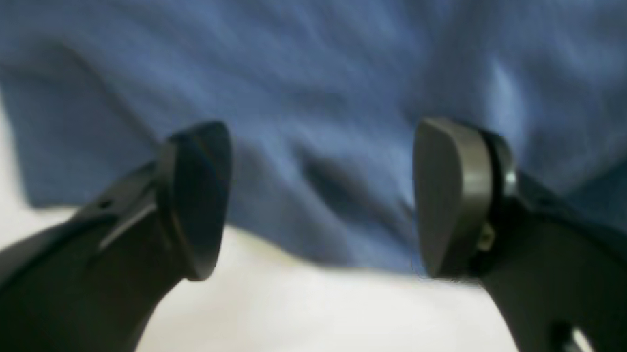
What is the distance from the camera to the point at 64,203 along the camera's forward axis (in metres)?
0.273

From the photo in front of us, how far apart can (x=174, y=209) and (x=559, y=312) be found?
8.0cm

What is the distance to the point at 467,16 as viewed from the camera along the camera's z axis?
17.7cm

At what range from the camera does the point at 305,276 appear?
0.240m

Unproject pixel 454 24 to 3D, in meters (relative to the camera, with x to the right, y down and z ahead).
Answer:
(0.070, -0.076, 0.180)

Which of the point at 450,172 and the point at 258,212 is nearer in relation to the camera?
the point at 450,172

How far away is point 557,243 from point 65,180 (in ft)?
0.968

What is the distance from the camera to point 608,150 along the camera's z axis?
0.177m

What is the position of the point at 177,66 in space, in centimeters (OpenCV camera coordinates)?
(-7.6, -6.2, 21.1)

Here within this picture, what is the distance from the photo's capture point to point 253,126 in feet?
0.706

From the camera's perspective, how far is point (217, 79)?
211 mm

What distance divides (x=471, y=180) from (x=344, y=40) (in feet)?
0.457

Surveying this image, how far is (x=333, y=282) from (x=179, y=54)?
0.164 m

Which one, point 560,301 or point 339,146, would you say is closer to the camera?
point 560,301

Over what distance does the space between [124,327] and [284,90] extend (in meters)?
0.153

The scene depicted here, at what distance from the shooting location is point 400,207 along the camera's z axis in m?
0.210

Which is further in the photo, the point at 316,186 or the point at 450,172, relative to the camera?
the point at 316,186

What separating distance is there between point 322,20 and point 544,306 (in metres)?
0.164

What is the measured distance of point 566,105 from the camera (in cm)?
17.7

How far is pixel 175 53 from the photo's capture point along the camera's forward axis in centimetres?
20.9

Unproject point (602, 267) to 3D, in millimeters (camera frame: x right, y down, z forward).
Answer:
(47, 15, 58)
